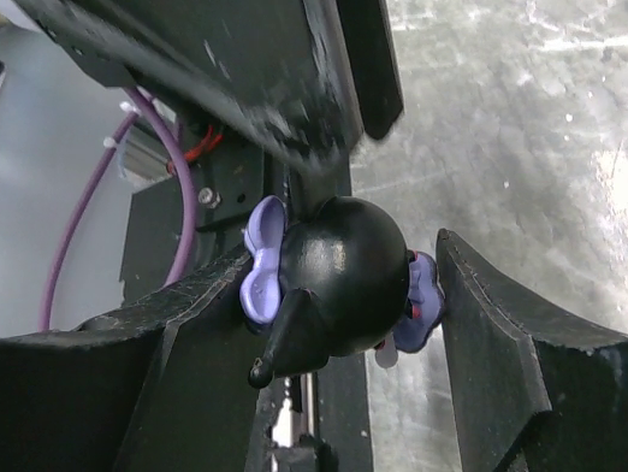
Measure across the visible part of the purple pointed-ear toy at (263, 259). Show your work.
Actual size ~ 2.8 cm
Edge pixels: (258, 326), (268, 197)
Apparent size = sqrt((268 - 258)**2 + (326 - 197)**2) = 129 px
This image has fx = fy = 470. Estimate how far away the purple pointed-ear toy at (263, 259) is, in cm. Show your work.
Depth = focal length * actual size / apparent size = 470 * 2.8 / 129 = 10.2 cm
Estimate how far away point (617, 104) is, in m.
0.220
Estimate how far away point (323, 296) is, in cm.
9.9
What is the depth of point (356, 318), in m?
0.100
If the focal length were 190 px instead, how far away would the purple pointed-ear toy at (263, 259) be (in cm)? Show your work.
Depth = focal length * actual size / apparent size = 190 * 2.8 / 129 = 4.1 cm
